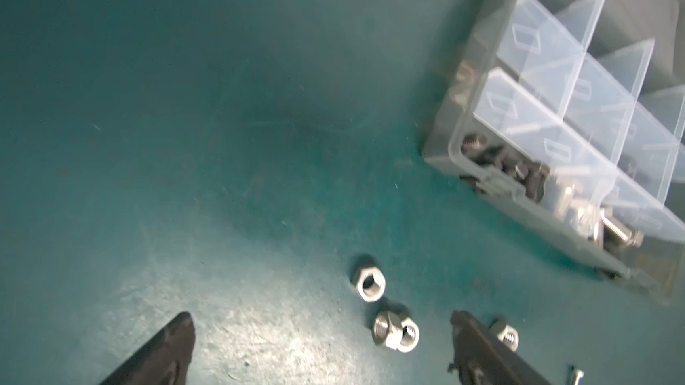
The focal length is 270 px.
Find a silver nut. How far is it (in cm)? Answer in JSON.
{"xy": [368, 278], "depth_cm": 22.3}
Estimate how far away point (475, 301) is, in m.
0.26
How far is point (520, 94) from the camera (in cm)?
20.6
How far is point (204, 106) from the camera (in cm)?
19.2
